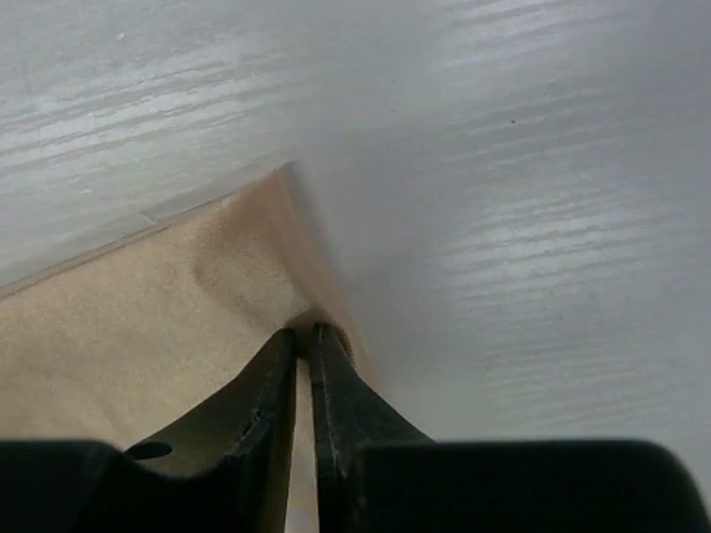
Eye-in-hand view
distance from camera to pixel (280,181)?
5.5 inches
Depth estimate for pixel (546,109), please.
5.3 inches
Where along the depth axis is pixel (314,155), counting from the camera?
5.4 inches
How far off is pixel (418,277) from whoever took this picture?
5.8 inches
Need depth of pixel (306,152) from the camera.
5.4 inches
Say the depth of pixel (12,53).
5.1 inches
